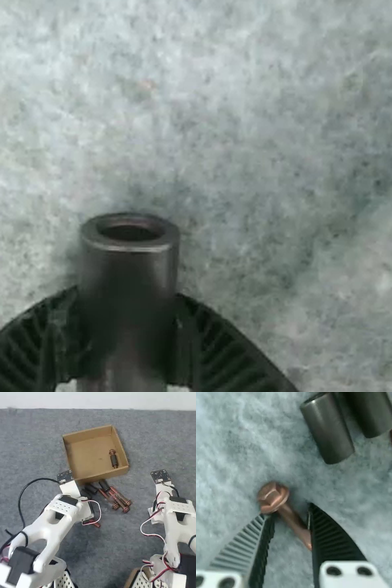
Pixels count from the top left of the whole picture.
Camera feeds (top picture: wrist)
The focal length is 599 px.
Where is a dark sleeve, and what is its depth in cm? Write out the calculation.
Position in the image: (126, 291)
Endpoints: (80, 314), (175, 315)
Size in pixels = √((175 − 80)² + (315 − 314)²) = 95 px
True size ≈ 1.7 cm
Depth = focal length × true size / size in pixels = 599 × 1.7 / 95 = 10.7 cm
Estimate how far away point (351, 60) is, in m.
0.11
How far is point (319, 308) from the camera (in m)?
0.12
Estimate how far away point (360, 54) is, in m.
0.11
